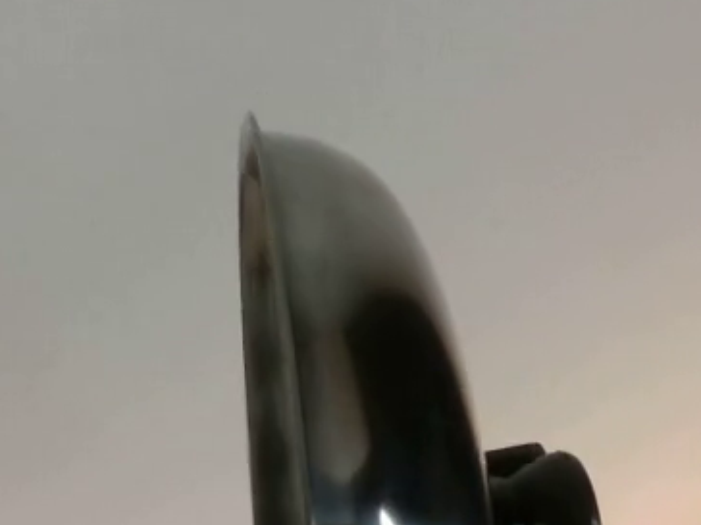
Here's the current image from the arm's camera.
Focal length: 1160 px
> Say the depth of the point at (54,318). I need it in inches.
23.9
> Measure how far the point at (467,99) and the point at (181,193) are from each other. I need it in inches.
6.3
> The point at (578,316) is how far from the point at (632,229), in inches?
2.7
